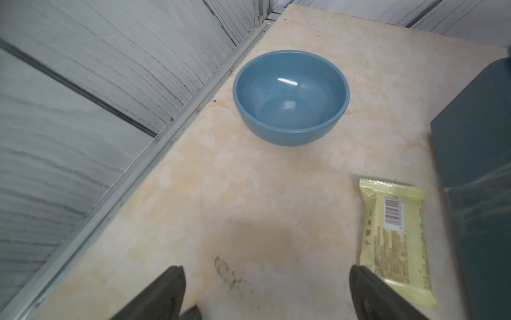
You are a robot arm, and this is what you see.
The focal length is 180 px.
(1) For the TCP to reach the blue bowl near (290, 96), what translation is needed in the TCP frame? In inches, please. Format: JSON Use signs: + is left and up and forward.
Solution: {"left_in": -2, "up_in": 2, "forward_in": 7}
